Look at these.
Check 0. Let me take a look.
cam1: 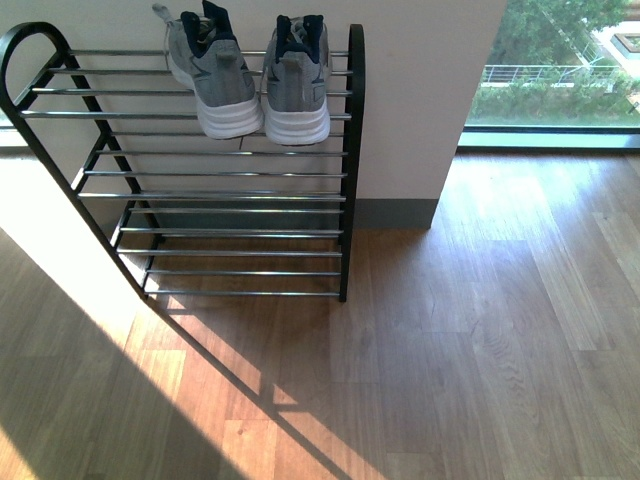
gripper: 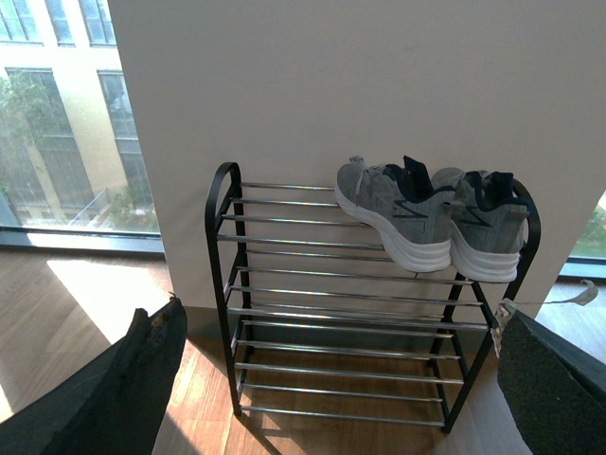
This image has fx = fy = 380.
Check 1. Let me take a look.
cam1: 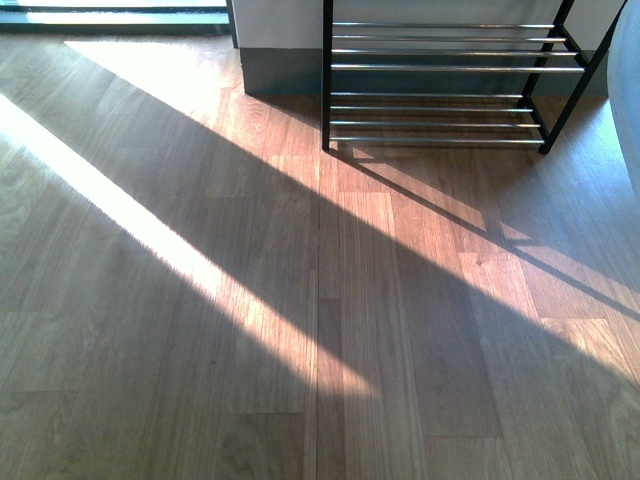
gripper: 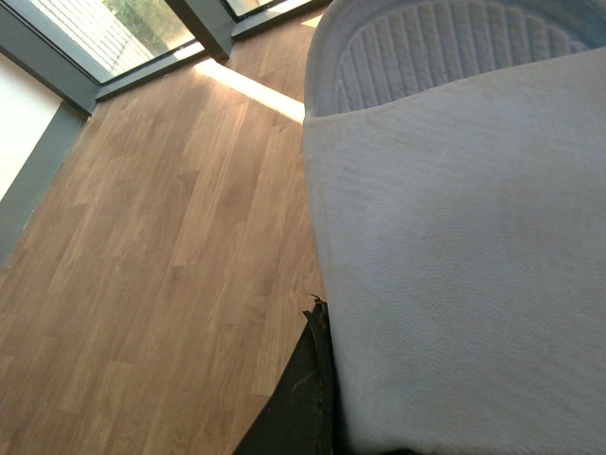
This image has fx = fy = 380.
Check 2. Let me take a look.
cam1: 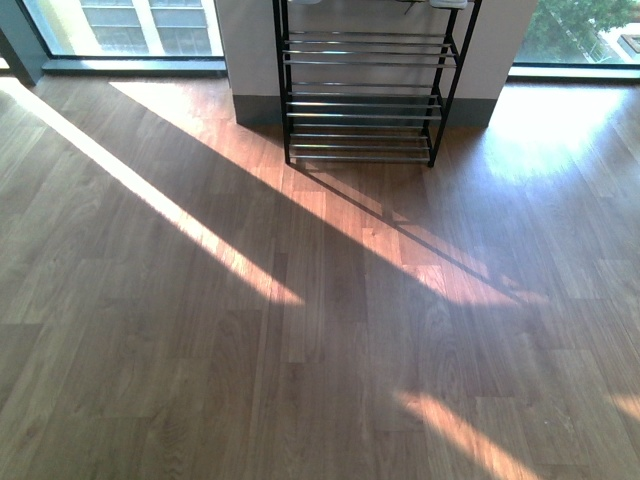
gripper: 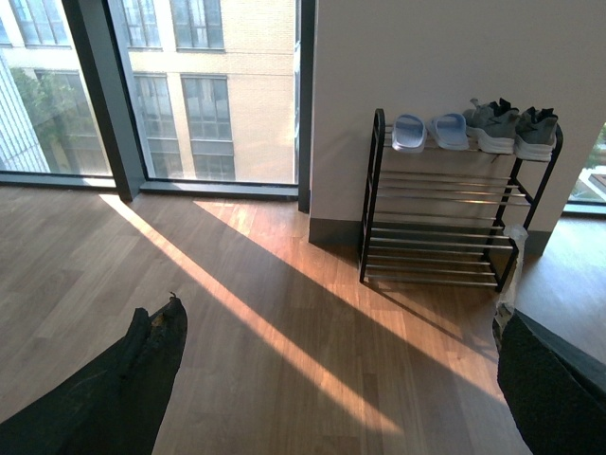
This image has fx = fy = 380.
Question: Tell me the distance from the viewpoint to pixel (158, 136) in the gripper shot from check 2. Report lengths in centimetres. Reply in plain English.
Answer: Depth: 173.9 centimetres.

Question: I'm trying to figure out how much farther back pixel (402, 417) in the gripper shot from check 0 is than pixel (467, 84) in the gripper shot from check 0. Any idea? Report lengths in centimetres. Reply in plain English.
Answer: 22.7 centimetres more distance.

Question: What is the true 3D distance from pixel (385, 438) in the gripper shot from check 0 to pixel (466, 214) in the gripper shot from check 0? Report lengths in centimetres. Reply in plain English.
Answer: The distance is about 56.2 centimetres.

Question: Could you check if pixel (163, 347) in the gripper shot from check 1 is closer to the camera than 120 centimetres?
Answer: yep

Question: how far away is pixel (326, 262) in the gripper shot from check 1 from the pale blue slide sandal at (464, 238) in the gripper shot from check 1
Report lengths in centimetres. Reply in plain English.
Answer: Straight line: 2.7 centimetres.

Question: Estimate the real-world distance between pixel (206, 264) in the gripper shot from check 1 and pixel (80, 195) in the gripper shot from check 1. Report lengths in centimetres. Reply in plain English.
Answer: It comes to 86.6 centimetres.

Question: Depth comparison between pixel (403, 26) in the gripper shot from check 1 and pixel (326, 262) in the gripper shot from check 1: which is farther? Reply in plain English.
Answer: Pixel (403, 26) in the gripper shot from check 1 is further away.

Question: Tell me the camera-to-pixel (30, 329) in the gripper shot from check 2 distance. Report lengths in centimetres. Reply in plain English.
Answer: Roughly 104.1 centimetres.

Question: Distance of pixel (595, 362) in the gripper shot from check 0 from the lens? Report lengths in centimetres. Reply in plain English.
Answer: 7.6 centimetres from the camera.

